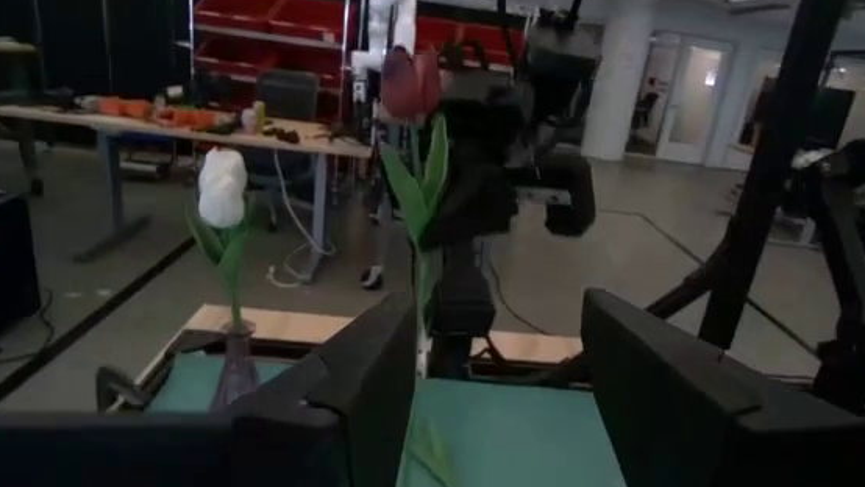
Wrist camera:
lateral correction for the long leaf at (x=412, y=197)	Left
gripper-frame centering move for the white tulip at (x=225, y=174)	20.6cm to the left; 4.6cm down
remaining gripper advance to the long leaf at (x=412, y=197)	23.8cm
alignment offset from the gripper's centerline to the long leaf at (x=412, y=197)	4.3cm to the left; 4.4cm down
